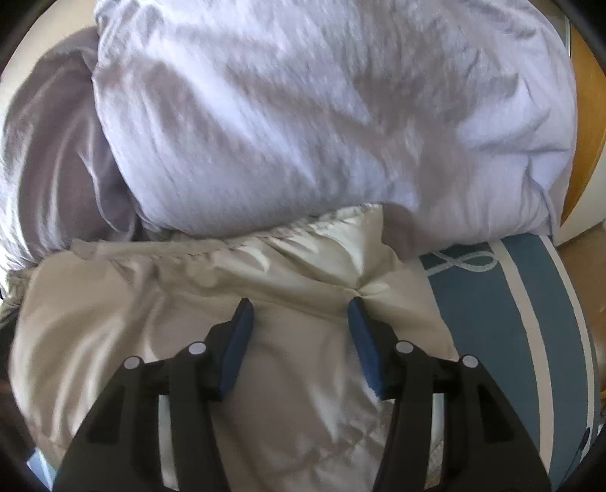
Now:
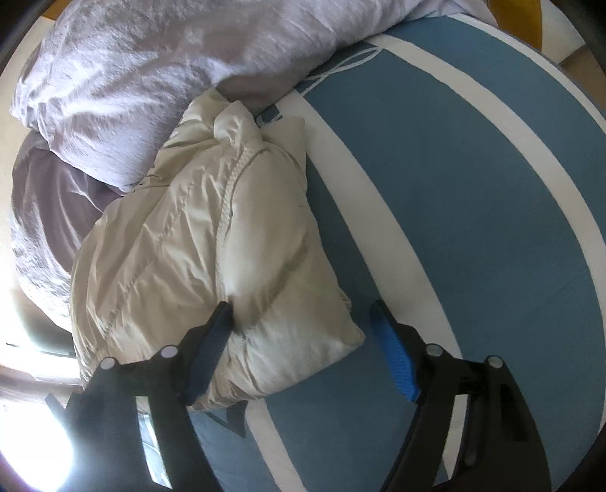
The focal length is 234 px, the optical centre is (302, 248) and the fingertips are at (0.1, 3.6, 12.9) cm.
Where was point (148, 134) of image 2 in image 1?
[259, 208]
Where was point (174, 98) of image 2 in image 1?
[335, 196]
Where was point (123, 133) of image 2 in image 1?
[226, 175]
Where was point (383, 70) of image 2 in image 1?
[491, 284]
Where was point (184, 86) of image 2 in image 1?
[359, 193]
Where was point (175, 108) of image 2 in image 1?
[322, 206]
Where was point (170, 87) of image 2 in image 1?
[345, 181]
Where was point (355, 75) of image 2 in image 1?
[472, 278]
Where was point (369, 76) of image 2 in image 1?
[481, 284]
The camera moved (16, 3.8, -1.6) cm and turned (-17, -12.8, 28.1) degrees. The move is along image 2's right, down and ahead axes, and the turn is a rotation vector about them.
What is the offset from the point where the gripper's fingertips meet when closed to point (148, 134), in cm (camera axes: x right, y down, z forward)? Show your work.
Same point in image 1: (259, 208)
Lens distortion: too large to triangulate
Depth by eye ≈ 19.6 cm
Right of the camera ≈ -17.1 cm
Down from the camera ≈ -12.7 cm
Offset = (right, down, depth) − fingertips = (-17.1, -12.7, 19.6) − (0.1, 3.6, 12.9) = (-17.2, -16.3, 6.7) cm
Between the fingers? no
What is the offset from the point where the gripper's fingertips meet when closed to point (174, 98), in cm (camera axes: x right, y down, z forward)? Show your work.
Same point in image 1: (335, 196)
Lens distortion: too large to triangulate
Depth by eye ≈ 17.3 cm
Right of the camera ≈ -12.9 cm
Down from the camera ≈ -15.1 cm
Offset = (right, down, depth) − fingertips = (-12.9, -15.1, 17.3) − (0.1, 3.6, 12.9) = (-13.0, -18.7, 4.4) cm
Between the fingers? no
